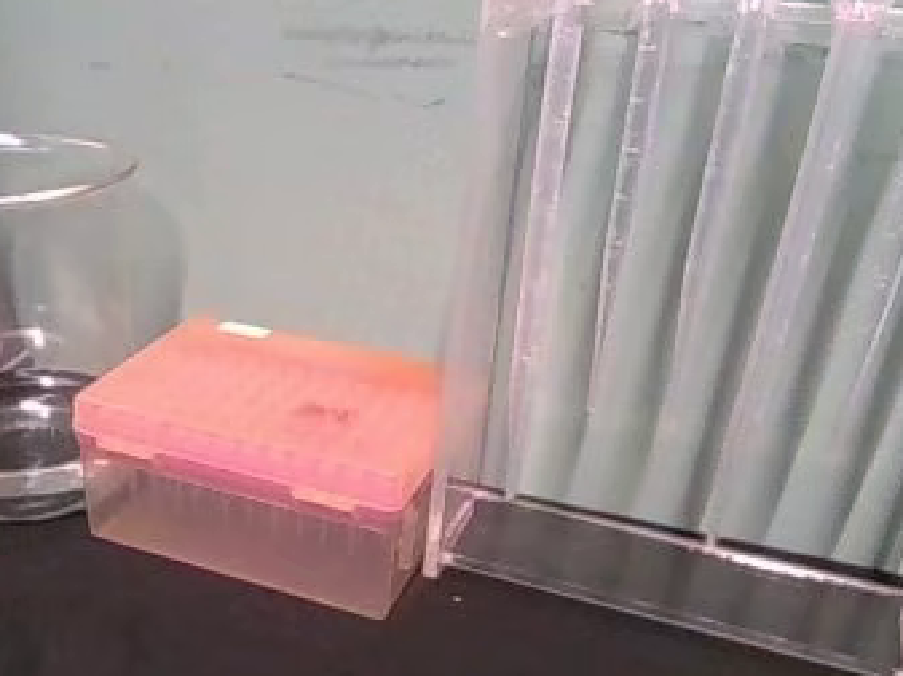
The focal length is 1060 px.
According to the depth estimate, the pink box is 0.329 m from the camera.
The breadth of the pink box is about 0.118 m.
